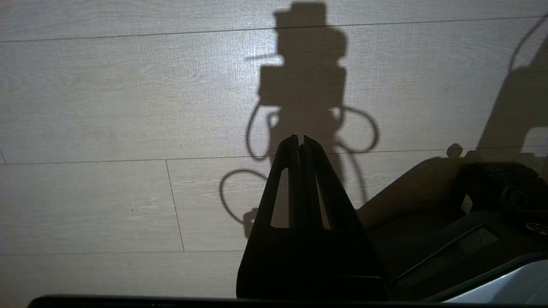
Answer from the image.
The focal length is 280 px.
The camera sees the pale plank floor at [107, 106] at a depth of 45 centimeters.
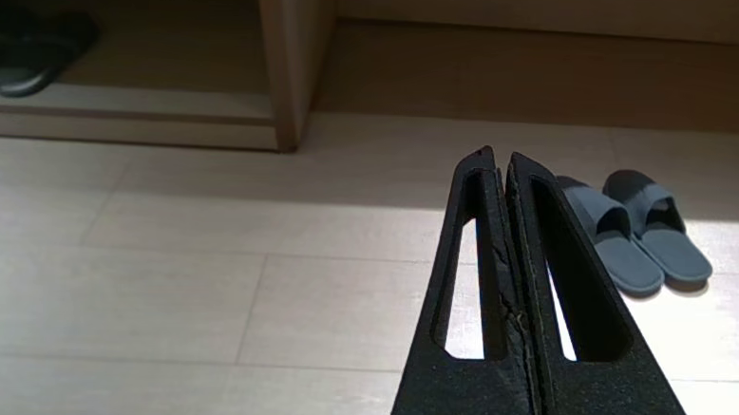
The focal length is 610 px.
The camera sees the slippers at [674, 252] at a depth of 94 centimeters.
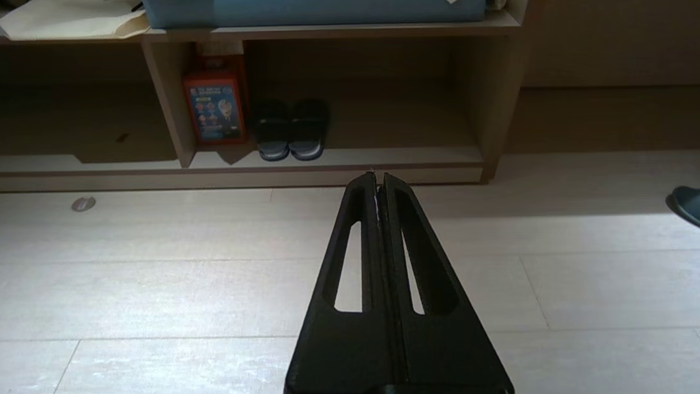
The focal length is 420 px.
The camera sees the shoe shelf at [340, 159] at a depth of 112 centimeters.
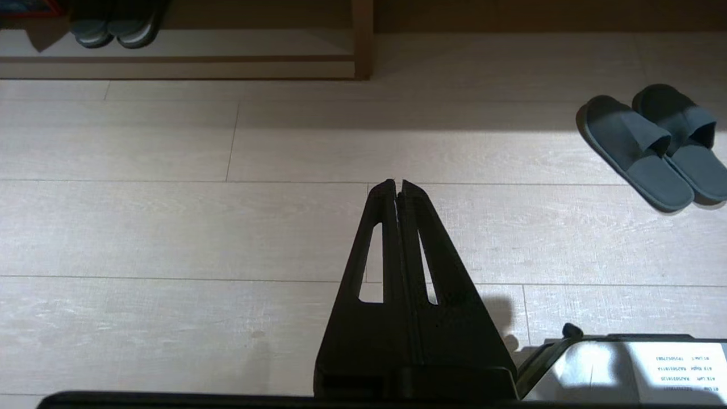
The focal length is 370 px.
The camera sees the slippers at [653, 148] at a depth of 72 centimeters.
